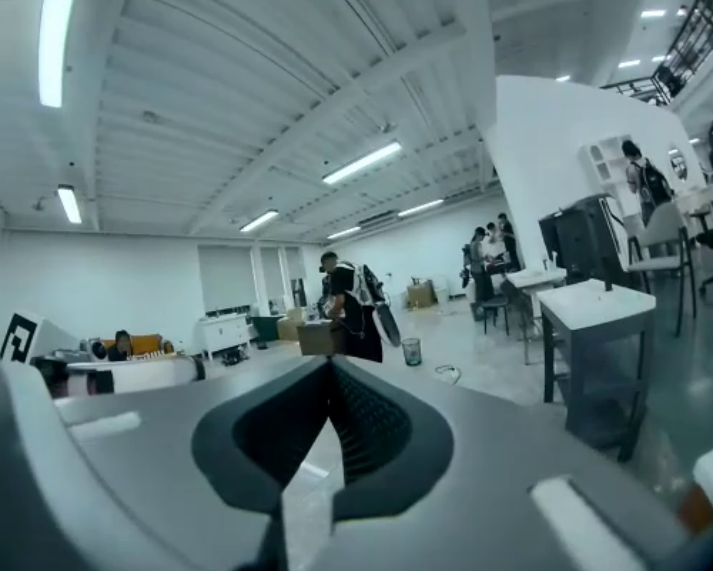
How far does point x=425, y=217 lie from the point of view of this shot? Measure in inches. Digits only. 200.5
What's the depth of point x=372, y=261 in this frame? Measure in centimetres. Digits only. 566.1
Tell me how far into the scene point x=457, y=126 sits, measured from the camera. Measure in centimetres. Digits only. 253.4
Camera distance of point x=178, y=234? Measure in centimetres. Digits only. 359.6
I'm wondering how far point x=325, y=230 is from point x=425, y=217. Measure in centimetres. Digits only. 252.5
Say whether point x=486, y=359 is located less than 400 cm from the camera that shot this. Yes.
